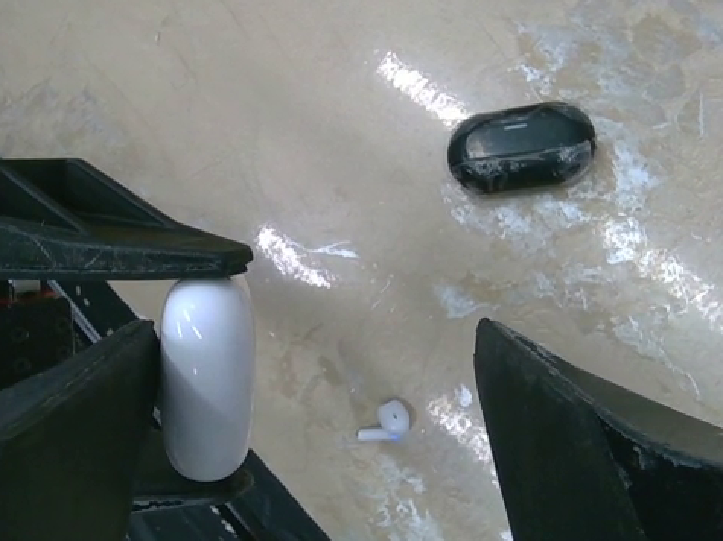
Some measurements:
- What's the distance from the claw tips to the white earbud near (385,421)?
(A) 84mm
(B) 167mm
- B
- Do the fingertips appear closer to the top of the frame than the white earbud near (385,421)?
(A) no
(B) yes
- B
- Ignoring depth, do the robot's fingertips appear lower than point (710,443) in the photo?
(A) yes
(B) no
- B
